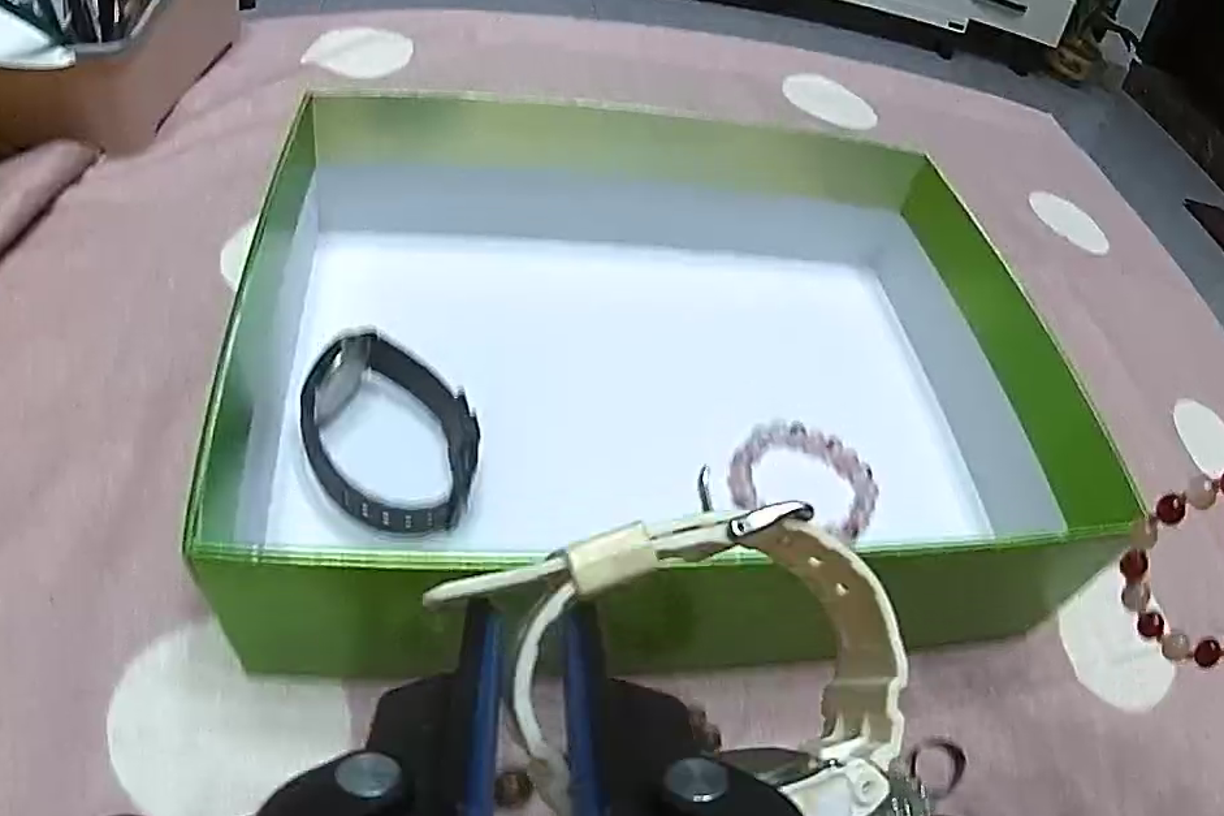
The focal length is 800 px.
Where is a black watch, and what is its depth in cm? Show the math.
Position in the image: (364, 354)
Endpoints: (307, 375), (466, 503)
Size in pixels = √((466 − 307)² + (503 − 375)²) = 204 px
Physical size ≈ 6.6 cm
Distance from the camera = focal length × physical size / size in pixels = 800 × 6.6 / 204 = 25.9 cm
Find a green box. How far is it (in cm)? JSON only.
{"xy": [299, 613], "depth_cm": 18.2}
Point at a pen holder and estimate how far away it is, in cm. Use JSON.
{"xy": [111, 102], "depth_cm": 34.7}
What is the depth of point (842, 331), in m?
0.340
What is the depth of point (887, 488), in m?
0.285
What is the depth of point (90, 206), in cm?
34.4
